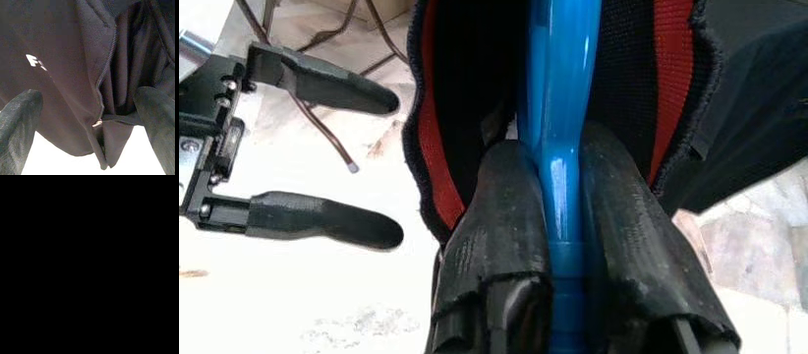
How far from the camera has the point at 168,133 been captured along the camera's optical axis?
0.069 meters

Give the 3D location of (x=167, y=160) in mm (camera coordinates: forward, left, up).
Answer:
(70, -37, -34)

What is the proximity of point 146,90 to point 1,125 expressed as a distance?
0.081m

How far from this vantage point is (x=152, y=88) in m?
0.093

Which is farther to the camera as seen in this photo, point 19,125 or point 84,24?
point 84,24

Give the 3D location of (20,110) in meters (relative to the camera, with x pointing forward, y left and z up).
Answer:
(0.069, 0.032, -0.011)

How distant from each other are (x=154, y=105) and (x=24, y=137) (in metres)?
0.069

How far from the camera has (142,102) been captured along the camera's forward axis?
0.309ft

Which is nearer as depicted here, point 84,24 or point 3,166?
point 3,166

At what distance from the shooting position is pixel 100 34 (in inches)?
3.72

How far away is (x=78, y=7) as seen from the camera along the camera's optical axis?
90 mm

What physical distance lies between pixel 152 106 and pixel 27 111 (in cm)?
6.7

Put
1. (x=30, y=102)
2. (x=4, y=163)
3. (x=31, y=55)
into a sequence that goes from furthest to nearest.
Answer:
(x=31, y=55) > (x=30, y=102) > (x=4, y=163)

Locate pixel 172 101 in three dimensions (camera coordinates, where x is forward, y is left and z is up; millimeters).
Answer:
(77, -43, -7)

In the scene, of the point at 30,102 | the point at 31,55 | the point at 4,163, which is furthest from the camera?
the point at 31,55

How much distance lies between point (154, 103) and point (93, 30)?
5.7cm

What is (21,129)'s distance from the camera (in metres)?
0.065

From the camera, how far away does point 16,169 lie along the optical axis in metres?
0.065

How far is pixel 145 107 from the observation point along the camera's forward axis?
0.295 feet

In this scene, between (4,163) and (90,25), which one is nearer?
(4,163)

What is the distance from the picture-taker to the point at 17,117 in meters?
0.064

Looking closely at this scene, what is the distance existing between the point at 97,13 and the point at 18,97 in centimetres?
6.6
